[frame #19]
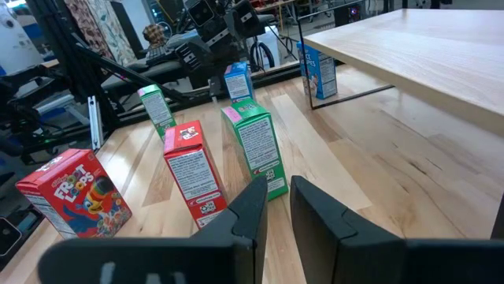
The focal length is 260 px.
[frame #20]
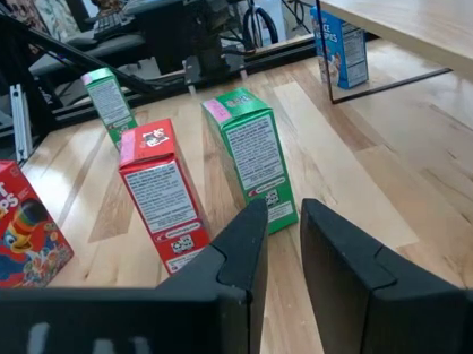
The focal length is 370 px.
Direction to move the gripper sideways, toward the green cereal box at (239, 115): left.
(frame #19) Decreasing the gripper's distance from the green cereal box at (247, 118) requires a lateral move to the left.
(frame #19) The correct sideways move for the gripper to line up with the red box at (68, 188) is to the left.
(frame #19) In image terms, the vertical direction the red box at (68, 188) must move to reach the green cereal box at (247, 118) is up.
